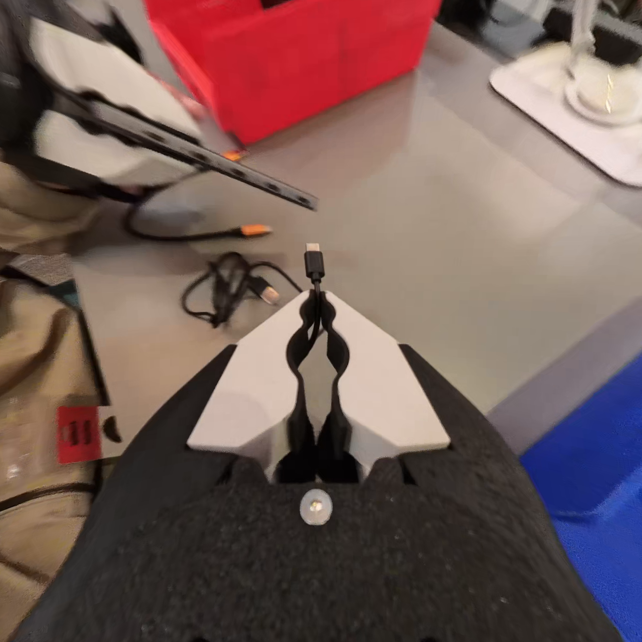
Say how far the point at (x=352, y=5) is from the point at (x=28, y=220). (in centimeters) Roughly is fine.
Straight line: 36 centimeters.
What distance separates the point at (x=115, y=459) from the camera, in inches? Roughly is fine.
10 inches from the camera.
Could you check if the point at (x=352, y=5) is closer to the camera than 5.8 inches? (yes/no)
no
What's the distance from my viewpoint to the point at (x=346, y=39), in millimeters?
283 millimeters, roughly.
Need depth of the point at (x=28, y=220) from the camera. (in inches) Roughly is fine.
It's roughly 9 inches from the lens.
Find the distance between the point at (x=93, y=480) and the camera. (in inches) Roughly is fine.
Close to 9 inches.
